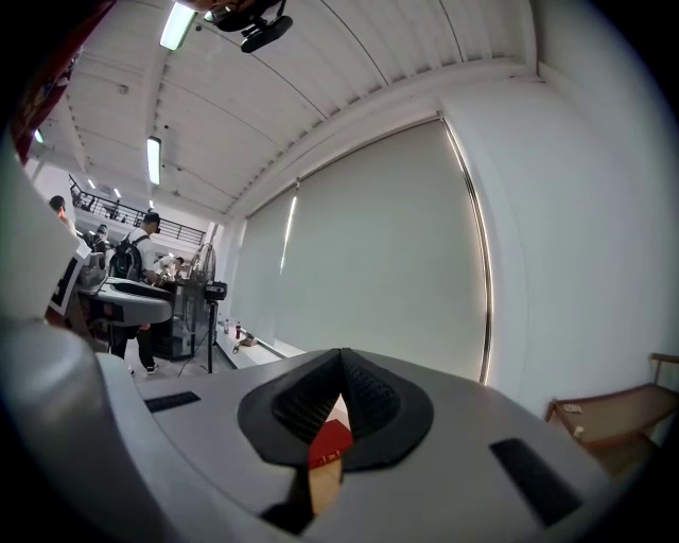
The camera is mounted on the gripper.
* **depth reading for the point at (228, 288):** 2.69 m
* **farther from lens, the point at (330, 173) or the point at (211, 261):** the point at (330, 173)
* **further back: the point at (321, 269) or the point at (330, 172):** the point at (330, 172)
* **distance from camera to the point at (475, 269):** 0.71 m
* **3D dist the point at (330, 172) to the point at (475, 269):** 1.63 m
* **distance camera to the point at (259, 199):** 2.46 m
